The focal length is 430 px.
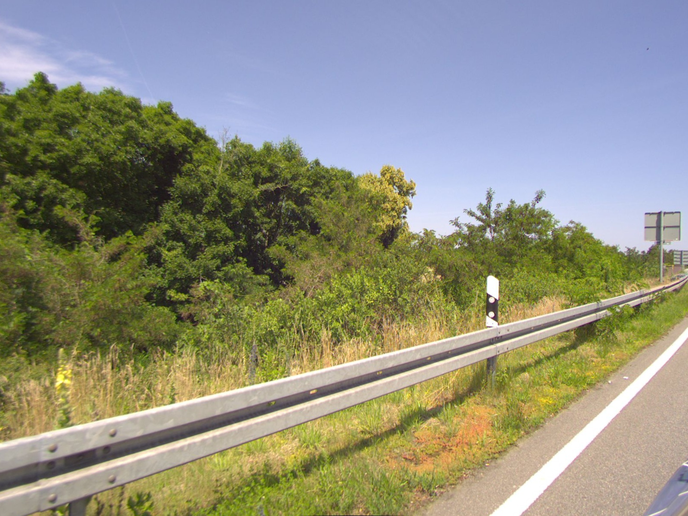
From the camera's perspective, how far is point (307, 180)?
85.5 ft

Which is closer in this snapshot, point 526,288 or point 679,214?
point 526,288

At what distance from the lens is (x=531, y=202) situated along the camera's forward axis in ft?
77.3

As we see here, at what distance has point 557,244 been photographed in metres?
22.8

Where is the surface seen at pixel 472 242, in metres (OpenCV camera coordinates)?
(6.64, -0.78, 21.91)

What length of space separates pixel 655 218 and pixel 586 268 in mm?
8136

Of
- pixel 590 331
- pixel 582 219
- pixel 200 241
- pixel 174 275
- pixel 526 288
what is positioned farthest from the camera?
pixel 582 219

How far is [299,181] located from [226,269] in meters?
6.86

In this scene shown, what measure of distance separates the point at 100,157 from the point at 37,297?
15.0 meters

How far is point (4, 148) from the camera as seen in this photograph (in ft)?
66.7

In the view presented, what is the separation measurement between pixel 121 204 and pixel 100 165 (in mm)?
2294

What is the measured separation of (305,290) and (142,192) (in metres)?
23.4

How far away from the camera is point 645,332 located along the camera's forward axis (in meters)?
8.21

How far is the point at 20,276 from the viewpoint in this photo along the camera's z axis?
7.83 metres

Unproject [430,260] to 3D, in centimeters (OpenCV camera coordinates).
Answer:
(220, 7, 1074)

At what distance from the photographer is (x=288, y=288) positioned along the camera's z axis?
1076cm

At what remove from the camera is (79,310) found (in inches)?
285

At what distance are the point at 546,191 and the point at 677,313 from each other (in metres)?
13.3

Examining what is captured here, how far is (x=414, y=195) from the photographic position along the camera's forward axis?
34975mm

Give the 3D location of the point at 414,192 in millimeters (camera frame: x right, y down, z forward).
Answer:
(5811, -5173, 34903)

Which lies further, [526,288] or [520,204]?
[520,204]

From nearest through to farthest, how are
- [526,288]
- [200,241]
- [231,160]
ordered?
[526,288] < [200,241] < [231,160]

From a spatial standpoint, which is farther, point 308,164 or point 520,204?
point 308,164
